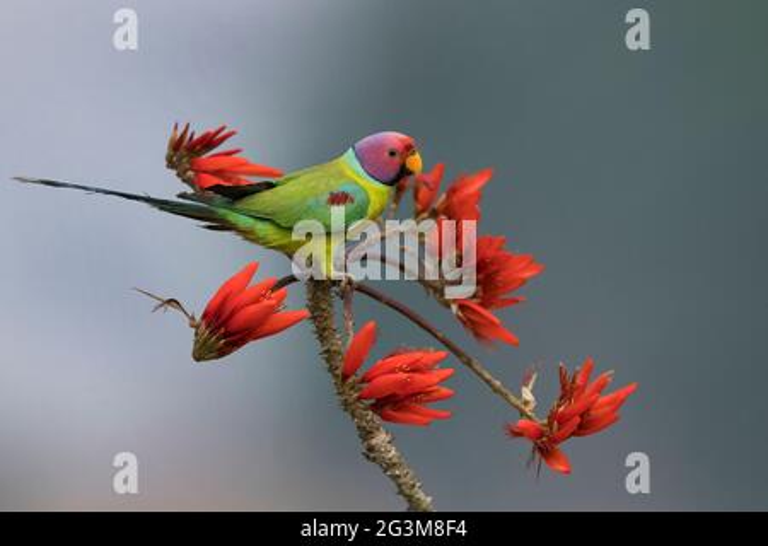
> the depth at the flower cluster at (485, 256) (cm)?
The depth is 107.2 cm.
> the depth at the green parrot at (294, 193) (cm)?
Maybe 111.6 cm.
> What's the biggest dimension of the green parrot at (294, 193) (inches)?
13.6 in or so.
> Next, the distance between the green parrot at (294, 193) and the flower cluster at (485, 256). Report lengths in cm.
Straight line: 17.5 cm.
